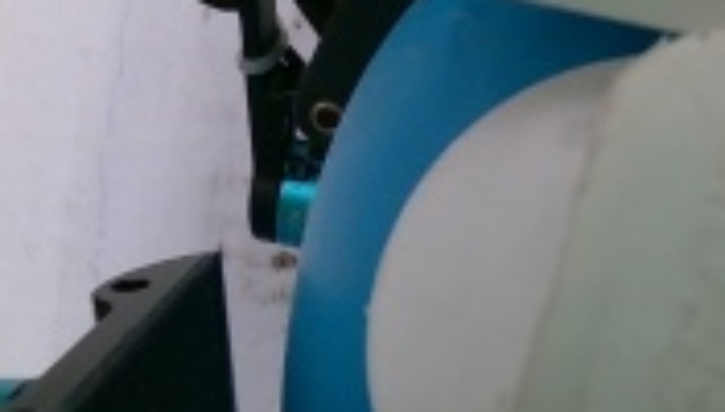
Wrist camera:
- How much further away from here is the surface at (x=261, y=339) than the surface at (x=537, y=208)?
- 0.223 meters
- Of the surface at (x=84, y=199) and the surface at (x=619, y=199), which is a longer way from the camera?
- the surface at (x=84, y=199)
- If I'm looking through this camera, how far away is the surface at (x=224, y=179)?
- 0.296 meters
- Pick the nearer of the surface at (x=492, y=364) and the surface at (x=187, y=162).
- the surface at (x=492, y=364)
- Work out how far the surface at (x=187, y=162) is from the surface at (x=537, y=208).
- 0.242 meters
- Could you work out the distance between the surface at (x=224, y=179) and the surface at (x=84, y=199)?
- 0.045 meters
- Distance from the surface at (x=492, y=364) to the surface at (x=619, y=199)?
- 0.016 meters
